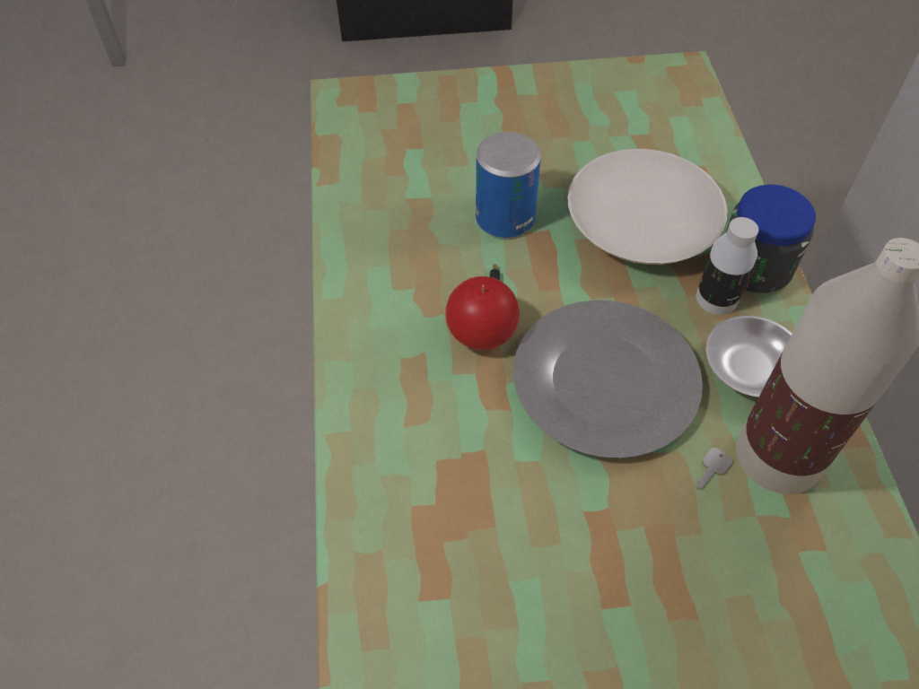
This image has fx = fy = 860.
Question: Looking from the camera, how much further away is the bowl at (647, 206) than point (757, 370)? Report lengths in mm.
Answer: The additional distance from the camera to the bowl at (647, 206), beyond point (757, 370), is 142 mm.

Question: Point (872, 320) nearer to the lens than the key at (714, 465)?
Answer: yes

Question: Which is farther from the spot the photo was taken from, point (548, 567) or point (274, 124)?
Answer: Of the pair point (548, 567) and point (274, 124), the one farther out is point (274, 124).

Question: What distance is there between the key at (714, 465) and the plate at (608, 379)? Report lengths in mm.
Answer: Measured point to point, the key at (714, 465) and the plate at (608, 379) are 142 mm apart.

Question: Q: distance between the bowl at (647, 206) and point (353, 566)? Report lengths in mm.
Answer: In the real scene, the bowl at (647, 206) and point (353, 566) are separated by 573 mm, point to point.

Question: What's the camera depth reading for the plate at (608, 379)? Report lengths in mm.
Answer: Looking through the camera, the plate at (608, 379) is about 932 mm away.

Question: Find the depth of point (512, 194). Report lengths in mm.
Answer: The camera is separated from point (512, 194) by 990 mm.

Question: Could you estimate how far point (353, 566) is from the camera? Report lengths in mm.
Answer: Looking through the camera, point (353, 566) is about 817 mm away.

